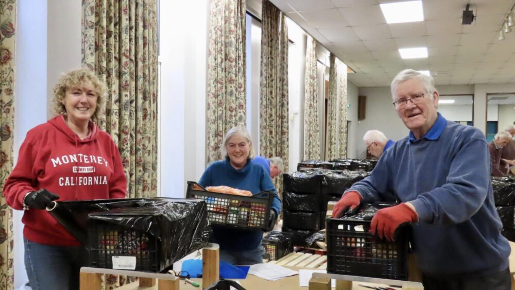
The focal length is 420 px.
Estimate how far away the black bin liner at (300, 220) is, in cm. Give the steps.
Endpoints: (282, 215), (323, 219)
Actual span ≈ 40.7 cm
Span in pixels = √((323 − 282)² + (219 − 215)²) = 41 px
Distance from the camera = focal length × actual span ÷ span in pixels = 420 × 40.7 ÷ 41 = 416.9 cm
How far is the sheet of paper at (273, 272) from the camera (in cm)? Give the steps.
Endpoints: (248, 272), (298, 273)
Actual span ≈ 23.8 cm
Span in pixels = √((298 − 248)² + (273 − 272)²) = 50 px
Distance from the camera = focal length × actual span ÷ span in pixels = 420 × 23.8 ÷ 50 = 199.9 cm
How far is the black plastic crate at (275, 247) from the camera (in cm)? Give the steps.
Endpoints: (262, 245), (292, 246)
Actual span ≈ 23.8 cm
Span in pixels = √((292 − 262)² + (246 − 245)²) = 30 px
Distance from the camera = focal length × actual span ÷ span in pixels = 420 × 23.8 ÷ 30 = 333.2 cm
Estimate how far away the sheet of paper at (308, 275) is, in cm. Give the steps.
Endpoints: (298, 278), (335, 279)
Actual span ≈ 16.6 cm
Span in pixels = √((335 − 298)² + (279 − 278)²) = 37 px
Distance from the camera = focal length × actual span ÷ span in pixels = 420 × 16.6 ÷ 37 = 188.4 cm
